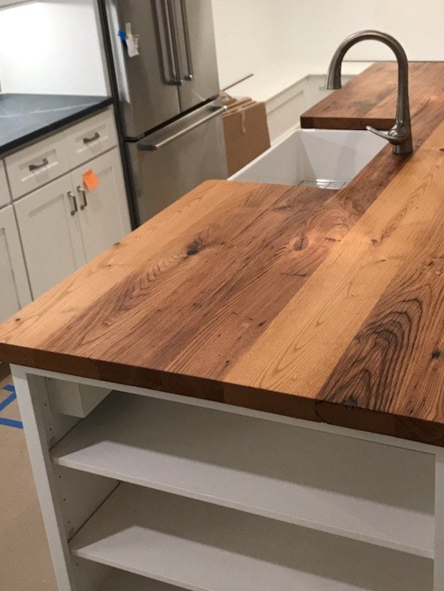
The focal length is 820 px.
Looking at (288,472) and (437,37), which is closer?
(288,472)

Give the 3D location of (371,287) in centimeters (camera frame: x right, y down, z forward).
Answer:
(30, -2, 163)

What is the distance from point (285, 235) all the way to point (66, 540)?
0.83 m

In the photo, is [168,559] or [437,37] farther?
[437,37]

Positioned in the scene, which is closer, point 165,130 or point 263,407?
point 263,407

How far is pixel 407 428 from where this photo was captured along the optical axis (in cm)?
124

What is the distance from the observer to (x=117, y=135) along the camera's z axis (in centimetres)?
380

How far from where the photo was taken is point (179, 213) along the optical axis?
212 cm

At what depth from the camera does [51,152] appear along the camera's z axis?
339cm

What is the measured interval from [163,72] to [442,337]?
2.77 metres

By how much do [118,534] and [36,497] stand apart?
917mm

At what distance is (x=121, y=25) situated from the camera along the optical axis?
3598mm

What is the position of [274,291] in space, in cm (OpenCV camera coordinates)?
(11, -1, 166)

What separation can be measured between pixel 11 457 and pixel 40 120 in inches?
54.5

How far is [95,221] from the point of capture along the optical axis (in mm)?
3725

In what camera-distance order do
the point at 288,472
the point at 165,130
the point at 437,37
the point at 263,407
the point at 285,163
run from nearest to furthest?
the point at 263,407
the point at 288,472
the point at 285,163
the point at 165,130
the point at 437,37

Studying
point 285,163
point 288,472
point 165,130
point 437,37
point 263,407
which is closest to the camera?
point 263,407

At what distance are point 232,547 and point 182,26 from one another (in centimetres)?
287

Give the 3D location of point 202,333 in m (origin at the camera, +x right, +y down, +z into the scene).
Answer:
(-0.04, 0.07, 1.53)

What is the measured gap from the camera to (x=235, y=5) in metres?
5.86

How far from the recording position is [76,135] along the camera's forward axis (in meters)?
3.52

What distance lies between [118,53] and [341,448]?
253 centimetres

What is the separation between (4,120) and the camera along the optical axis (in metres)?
3.49
